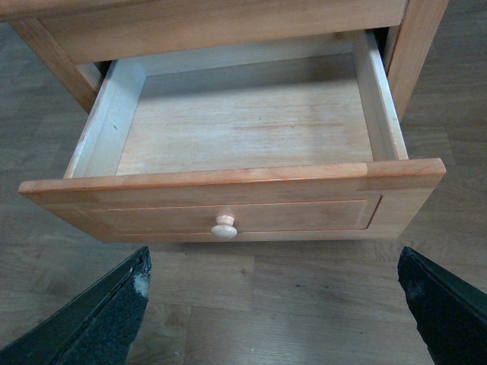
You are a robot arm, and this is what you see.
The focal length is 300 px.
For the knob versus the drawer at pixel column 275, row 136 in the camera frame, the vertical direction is down.
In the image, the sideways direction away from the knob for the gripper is right.
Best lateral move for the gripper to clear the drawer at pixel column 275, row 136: left.
